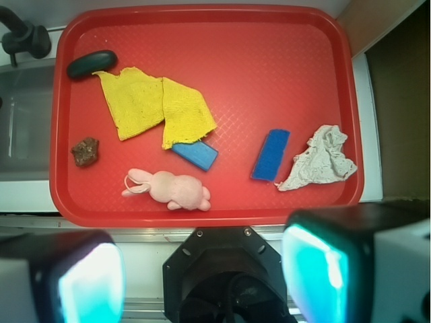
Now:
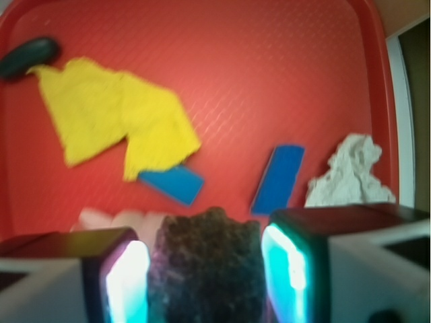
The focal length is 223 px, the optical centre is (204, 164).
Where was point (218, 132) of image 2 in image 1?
[228, 122]
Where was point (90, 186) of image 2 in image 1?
[134, 156]
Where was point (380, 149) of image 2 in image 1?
[346, 136]
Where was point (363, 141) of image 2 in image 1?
[331, 128]
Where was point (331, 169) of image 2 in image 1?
[309, 147]
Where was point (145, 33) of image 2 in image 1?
[178, 52]
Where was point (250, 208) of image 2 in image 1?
[251, 174]
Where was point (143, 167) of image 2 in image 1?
[175, 141]
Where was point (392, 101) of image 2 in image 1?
[355, 102]
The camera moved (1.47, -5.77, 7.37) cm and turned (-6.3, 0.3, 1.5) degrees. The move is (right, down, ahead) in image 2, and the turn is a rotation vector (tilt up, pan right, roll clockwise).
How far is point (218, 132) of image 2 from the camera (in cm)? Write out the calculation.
In image 1: (228, 122)
Lens distortion: small
With the camera's turn undone = (228, 122) rotated by (6.3, -0.3, -1.5) degrees = (226, 95)
Disparity in y = 95 - 132 = -37 px
Pixels from centre = 95 - 164 = -69 px
Depth = (focal length * move down - pixels from centre * move ahead) / disparity = (223 * (-5.77) - (-69) * 7.37) / (-37) = (-1286.71 - (-508.53)) / (-37) = -778.18 / (-37) = 21.0 cm
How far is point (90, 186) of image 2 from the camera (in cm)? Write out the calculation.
In image 1: (134, 156)
Lens distortion: small
With the camera's turn undone = (134, 156) rotated by (6.3, -0.3, -1.5) degrees = (132, 133)
Disparity in y = 133 - 186 = -53 px
Pixels from centre = 133 - 164 = -31 px
Depth = (focal length * move down - pixels from centre * move ahead) / disparity = (223 * (-5.77) - (-31) * 7.37) / (-53) = (-1286.71 - (-228.47)) / (-53) = -1058.24 / (-53) = 20.0 cm
